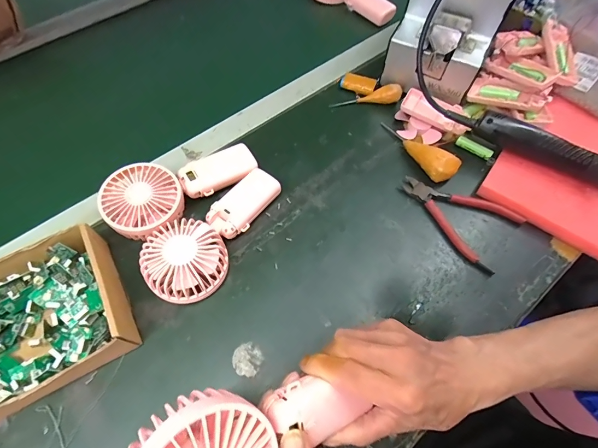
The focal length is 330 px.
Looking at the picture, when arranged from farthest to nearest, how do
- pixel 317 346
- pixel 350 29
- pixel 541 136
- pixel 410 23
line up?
pixel 350 29
pixel 410 23
pixel 541 136
pixel 317 346

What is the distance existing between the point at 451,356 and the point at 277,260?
0.661ft

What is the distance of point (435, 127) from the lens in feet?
1.527

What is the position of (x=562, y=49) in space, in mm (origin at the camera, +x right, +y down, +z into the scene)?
(353, -233, 447)

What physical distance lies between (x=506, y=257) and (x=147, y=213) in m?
0.415

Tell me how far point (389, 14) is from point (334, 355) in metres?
0.580

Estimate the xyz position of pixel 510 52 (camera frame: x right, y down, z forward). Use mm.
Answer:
(290, -236, 459)

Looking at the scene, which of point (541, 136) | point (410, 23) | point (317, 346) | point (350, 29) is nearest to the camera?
point (317, 346)

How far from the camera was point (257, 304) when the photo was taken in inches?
14.77

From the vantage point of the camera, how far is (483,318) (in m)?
0.362

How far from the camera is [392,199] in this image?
436 mm

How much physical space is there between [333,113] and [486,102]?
208 millimetres

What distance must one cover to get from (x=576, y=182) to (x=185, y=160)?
0.500 metres

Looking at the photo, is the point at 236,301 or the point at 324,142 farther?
the point at 324,142

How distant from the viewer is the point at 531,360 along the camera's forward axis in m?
0.277

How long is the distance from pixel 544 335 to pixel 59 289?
0.466 meters

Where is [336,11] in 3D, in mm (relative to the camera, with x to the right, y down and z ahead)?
(72, -410, 646)

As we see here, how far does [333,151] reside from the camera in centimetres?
47.1

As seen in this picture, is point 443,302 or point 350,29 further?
point 350,29

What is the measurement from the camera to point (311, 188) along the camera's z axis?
44.0cm

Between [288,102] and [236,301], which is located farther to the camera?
[288,102]

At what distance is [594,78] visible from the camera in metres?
0.437

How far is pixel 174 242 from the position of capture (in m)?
0.347
